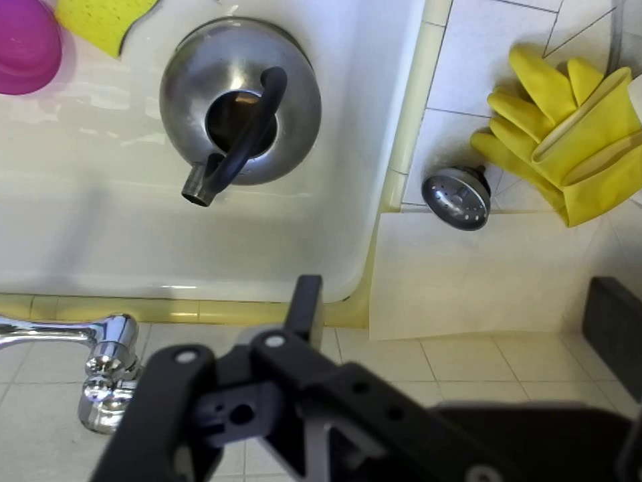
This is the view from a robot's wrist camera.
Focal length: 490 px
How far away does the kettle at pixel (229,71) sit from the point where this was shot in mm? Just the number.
534

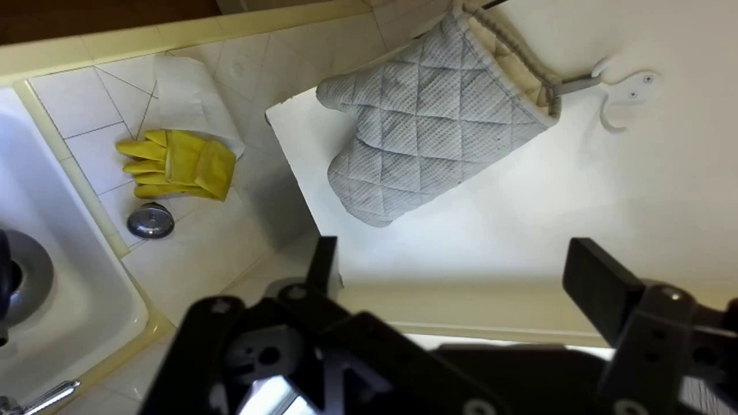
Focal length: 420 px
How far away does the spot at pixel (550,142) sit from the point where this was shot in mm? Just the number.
441

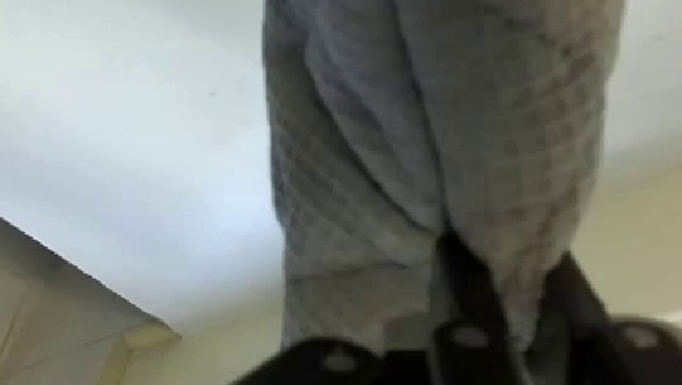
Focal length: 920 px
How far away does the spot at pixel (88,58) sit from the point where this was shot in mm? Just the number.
451

